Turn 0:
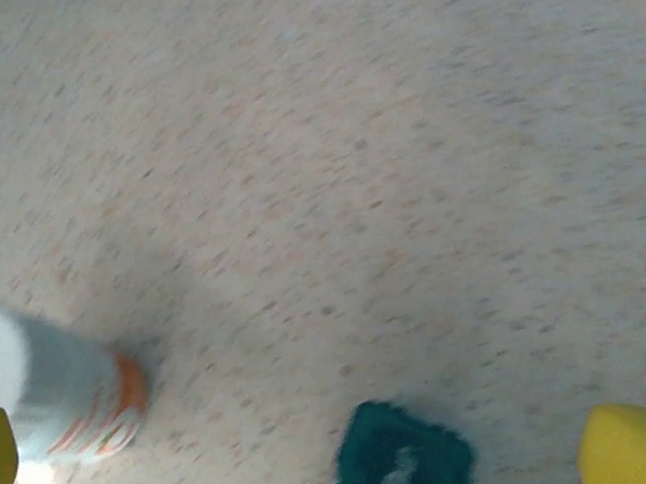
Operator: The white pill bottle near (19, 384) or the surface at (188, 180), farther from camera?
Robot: the surface at (188, 180)
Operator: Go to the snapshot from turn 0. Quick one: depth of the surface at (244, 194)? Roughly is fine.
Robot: 25 centimetres
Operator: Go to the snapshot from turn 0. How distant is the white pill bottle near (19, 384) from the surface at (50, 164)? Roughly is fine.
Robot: 15 centimetres
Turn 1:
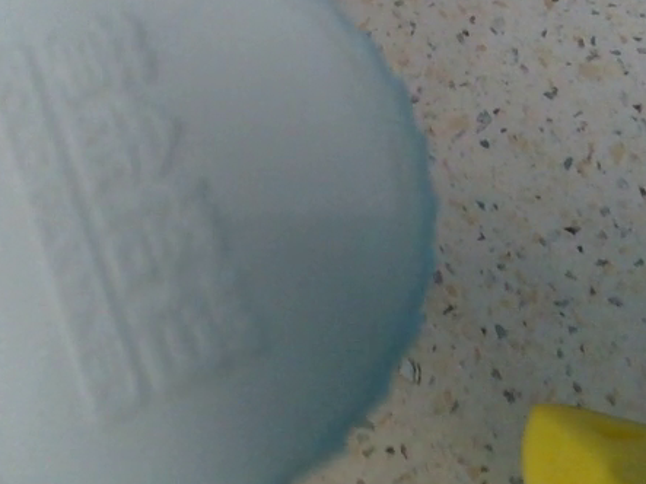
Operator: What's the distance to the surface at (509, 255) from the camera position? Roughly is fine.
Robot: 12 centimetres
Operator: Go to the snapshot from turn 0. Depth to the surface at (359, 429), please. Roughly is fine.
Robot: 19 centimetres
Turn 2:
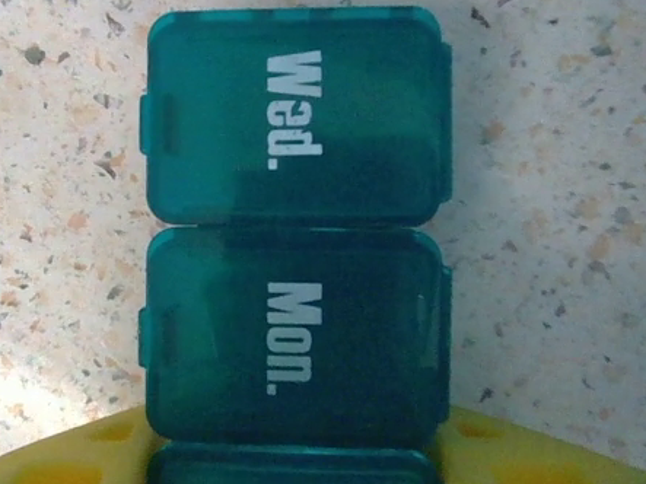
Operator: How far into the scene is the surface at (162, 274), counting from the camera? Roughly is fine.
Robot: 7 centimetres
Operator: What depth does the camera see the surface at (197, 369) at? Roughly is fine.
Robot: 7 centimetres
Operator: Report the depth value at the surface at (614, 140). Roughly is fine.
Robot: 10 centimetres
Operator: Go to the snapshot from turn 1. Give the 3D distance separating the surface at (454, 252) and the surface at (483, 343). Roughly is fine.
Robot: 2 centimetres
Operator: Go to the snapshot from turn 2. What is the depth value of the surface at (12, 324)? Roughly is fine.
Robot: 10 centimetres
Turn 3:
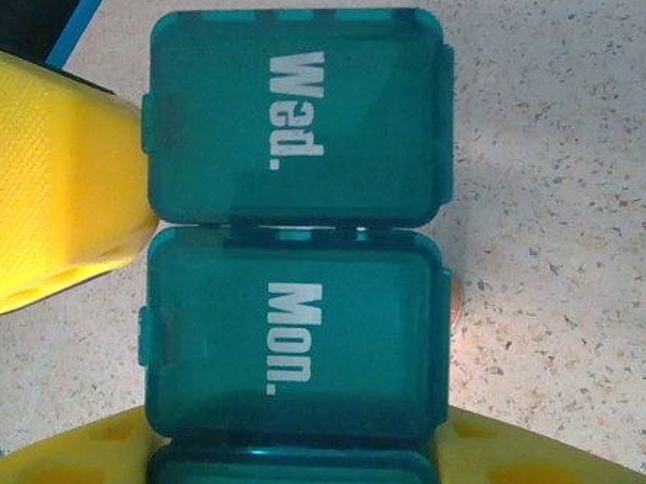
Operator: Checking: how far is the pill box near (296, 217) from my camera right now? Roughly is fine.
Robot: 7 centimetres
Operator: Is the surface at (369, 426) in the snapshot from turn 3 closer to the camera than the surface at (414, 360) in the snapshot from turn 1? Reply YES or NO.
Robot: YES
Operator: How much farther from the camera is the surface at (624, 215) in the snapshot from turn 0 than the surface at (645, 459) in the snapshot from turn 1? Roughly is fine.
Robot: 15 centimetres
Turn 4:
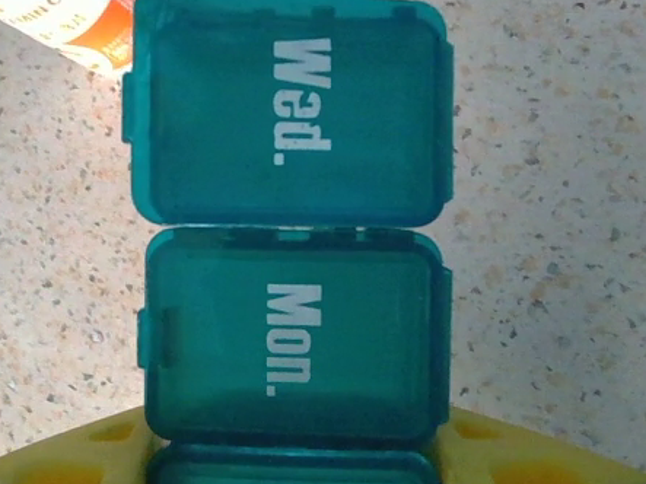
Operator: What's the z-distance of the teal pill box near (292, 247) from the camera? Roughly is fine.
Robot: 7 centimetres
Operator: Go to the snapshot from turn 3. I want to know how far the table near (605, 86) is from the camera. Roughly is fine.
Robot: 27 centimetres
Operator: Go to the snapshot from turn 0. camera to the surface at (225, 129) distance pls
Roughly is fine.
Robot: 26 centimetres
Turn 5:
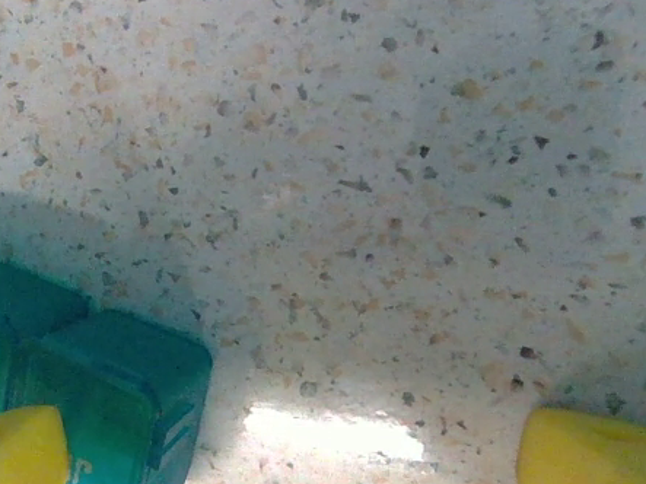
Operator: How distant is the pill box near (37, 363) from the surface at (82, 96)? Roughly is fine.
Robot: 5 centimetres
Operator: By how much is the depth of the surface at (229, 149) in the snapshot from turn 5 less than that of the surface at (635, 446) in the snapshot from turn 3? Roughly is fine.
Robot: 11 centimetres
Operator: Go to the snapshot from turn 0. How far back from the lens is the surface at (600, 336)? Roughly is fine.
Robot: 21 centimetres
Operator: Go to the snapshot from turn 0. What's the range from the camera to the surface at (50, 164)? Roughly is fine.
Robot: 26 centimetres
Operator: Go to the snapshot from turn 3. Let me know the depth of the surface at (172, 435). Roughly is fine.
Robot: 8 centimetres
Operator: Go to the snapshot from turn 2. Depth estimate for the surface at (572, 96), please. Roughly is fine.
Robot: 10 centimetres
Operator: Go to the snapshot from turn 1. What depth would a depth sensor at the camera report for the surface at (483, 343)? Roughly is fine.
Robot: 12 centimetres
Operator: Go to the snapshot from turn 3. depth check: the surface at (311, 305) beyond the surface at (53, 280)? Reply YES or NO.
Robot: NO
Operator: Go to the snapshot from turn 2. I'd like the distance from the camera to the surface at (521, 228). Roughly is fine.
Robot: 10 centimetres
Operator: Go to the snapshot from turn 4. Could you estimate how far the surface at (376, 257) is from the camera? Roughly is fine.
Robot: 7 centimetres
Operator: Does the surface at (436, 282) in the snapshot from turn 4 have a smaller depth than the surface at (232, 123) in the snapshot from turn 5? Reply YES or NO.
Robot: YES
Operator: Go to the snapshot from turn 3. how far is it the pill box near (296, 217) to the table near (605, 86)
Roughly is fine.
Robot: 24 centimetres
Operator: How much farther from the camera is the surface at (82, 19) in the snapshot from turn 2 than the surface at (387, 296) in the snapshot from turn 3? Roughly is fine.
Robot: 2 centimetres
